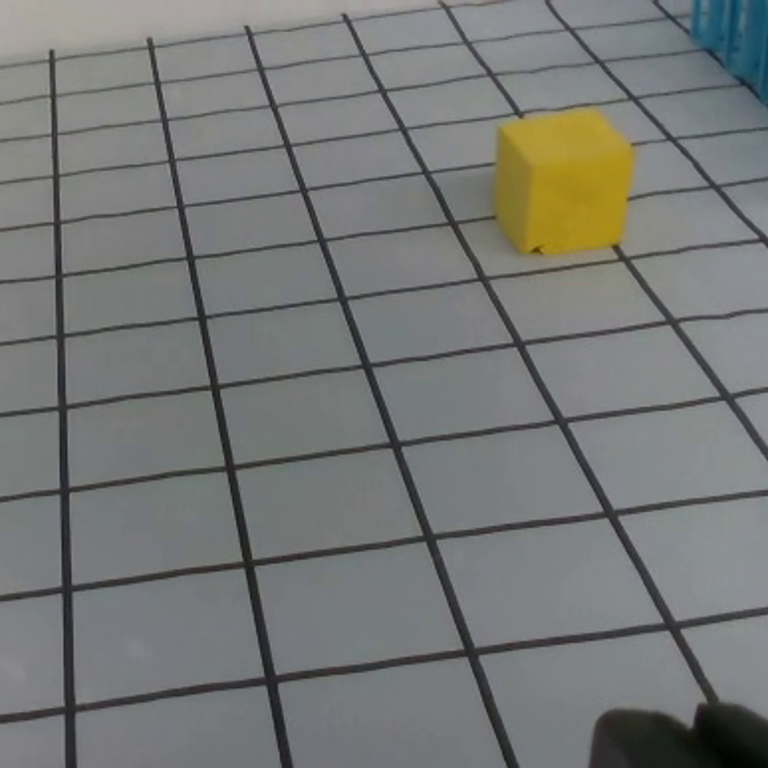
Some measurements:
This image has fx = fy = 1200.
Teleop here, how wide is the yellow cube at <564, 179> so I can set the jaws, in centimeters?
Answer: About 4.8cm, judging by the image.
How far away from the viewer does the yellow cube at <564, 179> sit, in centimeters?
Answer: That's 43.0cm.
